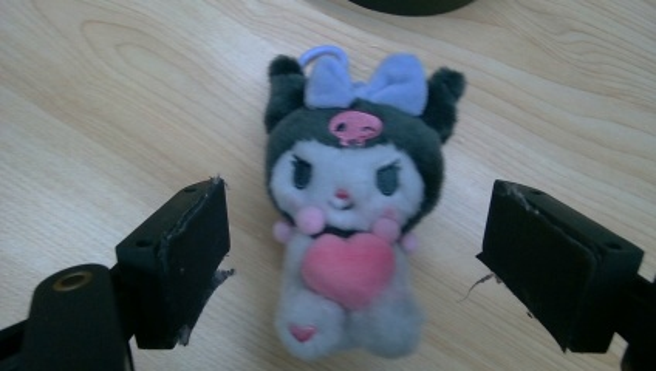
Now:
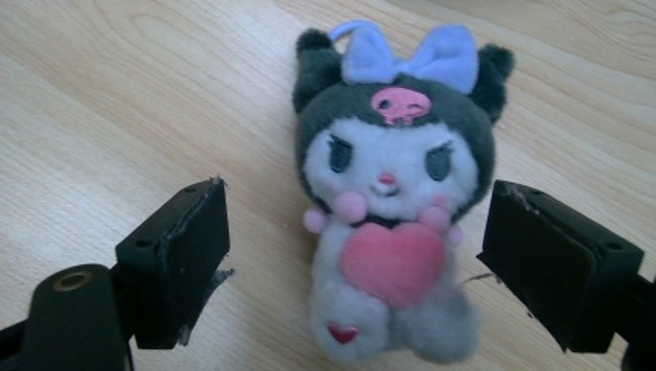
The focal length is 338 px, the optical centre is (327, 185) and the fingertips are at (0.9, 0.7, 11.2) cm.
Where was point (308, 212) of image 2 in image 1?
[277, 224]
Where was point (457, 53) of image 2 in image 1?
[407, 79]
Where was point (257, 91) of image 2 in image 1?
[233, 113]
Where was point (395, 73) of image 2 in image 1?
[352, 98]
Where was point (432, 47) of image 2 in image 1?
[385, 74]
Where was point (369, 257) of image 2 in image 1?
[325, 265]
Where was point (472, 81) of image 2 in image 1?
[422, 104]
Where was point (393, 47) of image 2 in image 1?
[360, 68]
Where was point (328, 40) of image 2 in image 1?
[297, 66]
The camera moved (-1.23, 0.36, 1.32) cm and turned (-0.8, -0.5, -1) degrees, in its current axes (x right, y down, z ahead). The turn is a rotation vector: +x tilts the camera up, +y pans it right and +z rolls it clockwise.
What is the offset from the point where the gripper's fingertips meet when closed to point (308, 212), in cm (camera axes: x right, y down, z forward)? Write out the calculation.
Same point in image 1: (277, 224)
Lens distortion: small
Corrected for the turn = (277, 224) rotated by (0.8, 0.5, 1) degrees = (279, 218)
Disparity in x = 279 - 308 = -29 px
Pixels from centre = 279 - 327 = -48 px
Depth = (focal length * move right - pixels from centre * move ahead) / disparity = (338 * (-1.23) - (-48) * 1.32) / (-29) = (-415.74 - (-63.36)) / (-29) = -352.38 / (-29) = 12.2 cm
Right of the camera = (x - centre x) * depth / focal length = (308 - 327) * 12.2 / 338 = -0.7 cm
Down from the camera = (y - centre y) * depth / focal length = (212 - 185) * 12.2 / 338 = 1.0 cm
Offset = (right, down, depth) - fingertips = (-0.7, 1.0, 12.2) - (0.9, 0.7, 11.2) = (-1.6, 0.3, 1.0) cm
Between the fingers? maybe
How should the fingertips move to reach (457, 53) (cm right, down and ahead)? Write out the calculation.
Same point in image 1: (407, 79)
Lens distortion: small
Corrected for the turn = (407, 79) rotated by (0.8, 0.5, 1) degrees = (412, 75)
Disparity in x = 412 - 457 = -45 px
Pixels from centre = 412 - 327 = 85 px
Depth = (focal length * move right - pixels from centre * move ahead) / disparity = (338 * (-1.23) - 85 * 1.32) / (-45) = (-415.74 - 112.2) / (-45) = -527.94 / (-45) = 11.7 cm
Right of the camera = (x - centre x) * depth / focal length = (457 - 327) * 11.7 / 338 = 4.5 cm
Down from the camera = (y - centre y) * depth / focal length = (53 - 185) * 11.7 / 338 = -4.6 cm
Offset = (right, down, depth) - fingertips = (4.5, -4.6, 11.7) - (0.9, 0.7, 11.2) = (3.6, -5.3, 0.5) cm
Between the fingers? no
